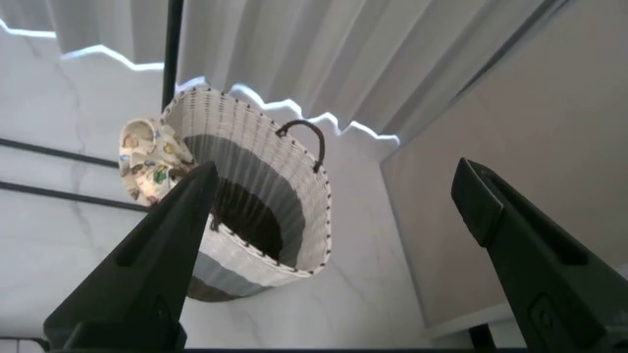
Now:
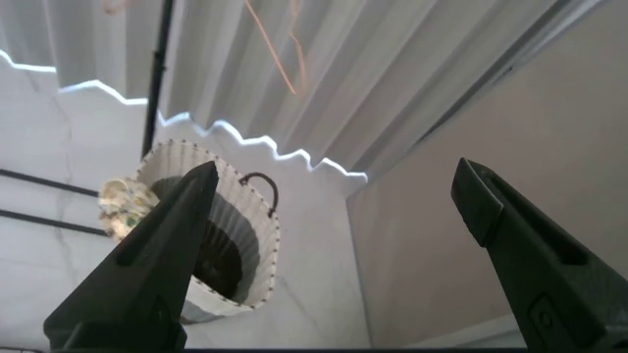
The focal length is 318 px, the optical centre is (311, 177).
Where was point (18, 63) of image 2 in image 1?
[13, 28]
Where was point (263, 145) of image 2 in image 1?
[286, 109]
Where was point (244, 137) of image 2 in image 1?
[266, 101]
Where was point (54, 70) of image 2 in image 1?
[54, 35]
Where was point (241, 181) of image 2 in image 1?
[279, 133]
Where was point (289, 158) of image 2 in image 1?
[316, 121]
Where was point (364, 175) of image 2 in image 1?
[395, 137]
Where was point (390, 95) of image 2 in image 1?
[426, 41]
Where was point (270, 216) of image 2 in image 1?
[316, 170]
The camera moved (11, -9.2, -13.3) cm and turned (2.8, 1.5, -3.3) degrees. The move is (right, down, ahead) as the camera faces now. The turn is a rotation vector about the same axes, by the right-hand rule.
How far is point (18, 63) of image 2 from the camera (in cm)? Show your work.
Same point in image 1: (13, 28)
Lens distortion: small
Without the rotation = (13, 28) rotated by (-2.8, -1.5, 3.3) degrees = (13, 26)
Disparity in y = 26 - 63 = -37 px
Pixels from centre = 26 - 177 = -151 px
Depth = (focal length · move down - pixels from centre · move ahead) / disparity = (318 · (-9.2) - (-151) · (-13.3)) / (-37) = (-2925.6 - 2008.3) / (-37) = -4933.9 / (-37) = 133.3 cm
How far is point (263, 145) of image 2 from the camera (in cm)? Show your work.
Same point in image 1: (286, 109)
Lens distortion: small
Without the rotation = (286, 109) rotated by (-2.8, -1.5, 3.3) degrees = (281, 123)
Disparity in y = 123 - 145 = -22 px
Pixels from centre = 123 - 177 = -54 px
Depth = (focal length · move down - pixels from centre · move ahead) / disparity = (318 · (-9.2) - (-54) · (-13.3)) / (-22) = (-2925.6 - 718.2) / (-22) = -3643.8 / (-22) = 165.6 cm
